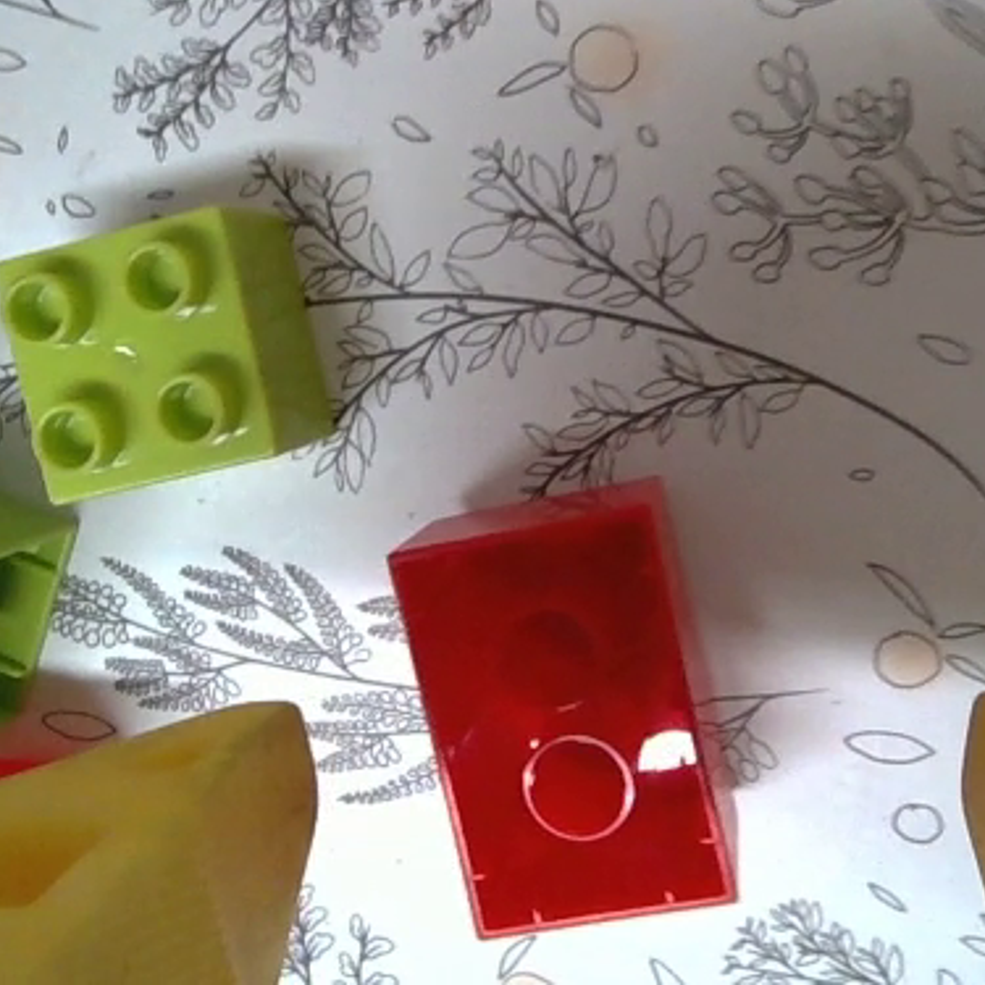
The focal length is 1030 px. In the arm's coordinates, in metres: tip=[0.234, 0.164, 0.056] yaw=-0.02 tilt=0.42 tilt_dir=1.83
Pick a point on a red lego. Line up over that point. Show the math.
Red lego: at (542, 605)
Where the gripper would land: (663, 658)
Gap right in the image ≈ -0.014 m
Gap up in the image ≈ 0.006 m
Image right, in the arm's axes = (cos(yaw), sin(yaw)) = (cos(-0.02), sin(-0.02)) = (1.000, -0.020)
Image up, in the arm's axes = (-sin(yaw), cos(yaw)) = (0.020, 1.000)
Move = gap right · image right + gap up · image up = -0.014 · (1.000, -0.020) + 0.006 · (0.020, 1.000) = (-0.014, 0.006) m
Goal = tip + move = (0.234, 0.164) + (-0.014, 0.006) = (0.220, 0.170) m
Distance to move = √((-0.014)² + 0.006²) = 0.015 m
Lined up before the move (within 0.02 m)? 0.015 < 0.02, so yes
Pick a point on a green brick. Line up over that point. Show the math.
Green brick: at (166, 361)
Where the gripper would land: (663, 658)
Gap right in the image ≈ -0.061 m
Gap up in the image ≈ 0.035 m
Image right, in the arm's axes = (cos(yaw), sin(yaw)) = (cos(-0.02), sin(-0.02)) = (1.000, -0.020)
Image up, in the arm's axes = (-sin(yaw), cos(yaw)) = (0.020, 1.000)
Move = gap right · image right + gap up · image up = -0.061 · (1.000, -0.020) + 0.035 · (0.020, 1.000) = (-0.060, 0.036) m
Goal = tip + move = (0.234, 0.164) + (-0.060, 0.036) = (0.174, 0.200) m
Distance to move = √((-0.060)² + 0.036²) = 0.070 m
Lined up before the move (within 0.02 m)? 0.070 ≥ 0.02, so no
